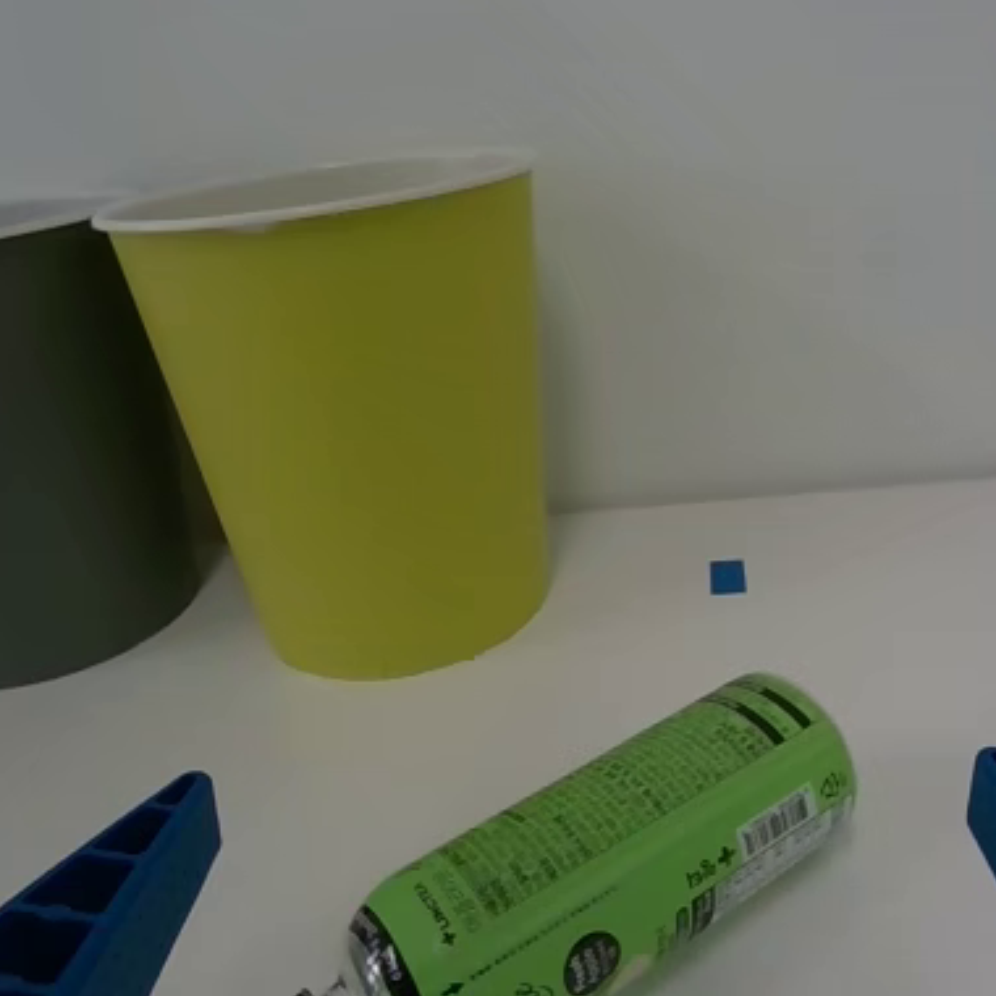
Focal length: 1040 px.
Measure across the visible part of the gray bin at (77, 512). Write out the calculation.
Real size ≈ 26.0 cm
Edge pixels: (85, 200), (85, 667)
Size in pixels = 667 − 200 = 467 px
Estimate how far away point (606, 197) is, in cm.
59.2
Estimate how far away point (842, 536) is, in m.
0.61
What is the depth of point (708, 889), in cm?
32.0
